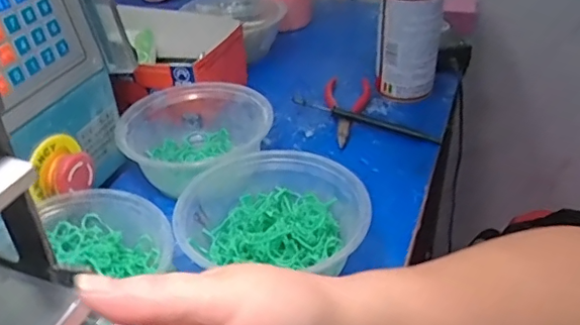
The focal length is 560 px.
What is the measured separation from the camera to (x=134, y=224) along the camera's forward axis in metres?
0.415

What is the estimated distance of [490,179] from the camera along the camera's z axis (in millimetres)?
1036

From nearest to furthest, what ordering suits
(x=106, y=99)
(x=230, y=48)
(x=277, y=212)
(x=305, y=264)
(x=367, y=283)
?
(x=367, y=283) < (x=305, y=264) < (x=277, y=212) < (x=106, y=99) < (x=230, y=48)

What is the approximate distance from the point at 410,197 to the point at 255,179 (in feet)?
0.460

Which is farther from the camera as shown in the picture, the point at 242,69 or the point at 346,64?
the point at 346,64

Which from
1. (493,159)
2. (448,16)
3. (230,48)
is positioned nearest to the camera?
(230,48)

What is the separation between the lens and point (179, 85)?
556mm

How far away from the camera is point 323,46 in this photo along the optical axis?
76.1 cm

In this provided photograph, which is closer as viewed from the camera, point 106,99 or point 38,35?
point 38,35

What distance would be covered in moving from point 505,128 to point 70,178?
73.8 cm

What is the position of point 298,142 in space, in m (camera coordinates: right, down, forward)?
(0.009, -0.020, 0.576)

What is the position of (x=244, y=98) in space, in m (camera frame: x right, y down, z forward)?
(-0.044, -0.062, 0.540)

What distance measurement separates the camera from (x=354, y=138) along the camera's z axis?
0.572 metres

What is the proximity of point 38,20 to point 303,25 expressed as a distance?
45.1cm

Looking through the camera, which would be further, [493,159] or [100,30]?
[493,159]

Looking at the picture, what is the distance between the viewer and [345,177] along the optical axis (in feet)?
1.402

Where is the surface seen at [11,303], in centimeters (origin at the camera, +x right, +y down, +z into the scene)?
(-11.1, 5.6, 22.4)

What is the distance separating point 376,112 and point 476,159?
0.460 m

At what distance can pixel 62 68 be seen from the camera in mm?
430

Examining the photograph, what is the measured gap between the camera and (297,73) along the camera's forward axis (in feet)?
2.297

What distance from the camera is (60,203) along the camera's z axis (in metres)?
0.425

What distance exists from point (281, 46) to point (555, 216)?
449 millimetres

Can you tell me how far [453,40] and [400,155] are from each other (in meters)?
0.206
